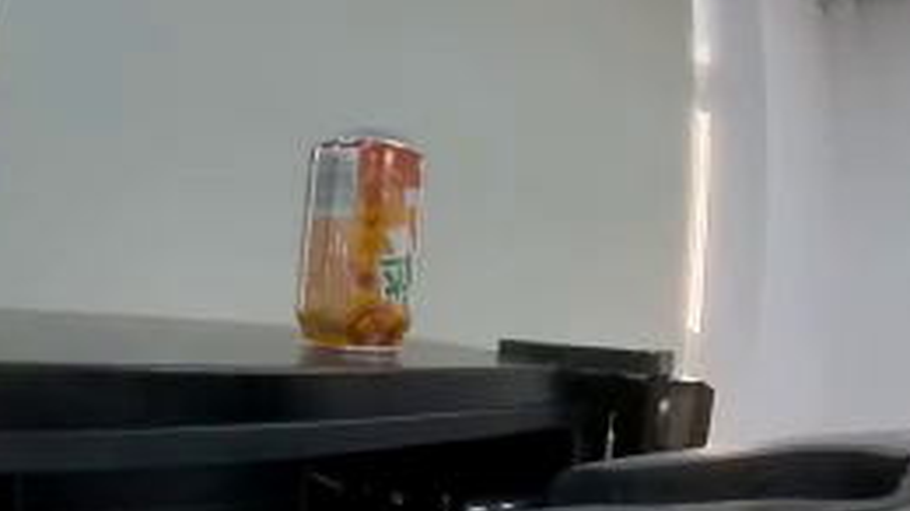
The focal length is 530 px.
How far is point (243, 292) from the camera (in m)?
0.735
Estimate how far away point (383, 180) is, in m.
0.261
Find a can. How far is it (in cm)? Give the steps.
Position in the image: (362, 246)
Edges: (302, 238), (417, 246)
Span in pixels = √((417 − 302)² + (246 − 238)²) = 115 px
Actual span ≈ 6.0 cm
Distance from the camera = focal length × actual span / span in pixels = 530 × 6.0 / 115 = 27.7 cm
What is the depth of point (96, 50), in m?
0.586
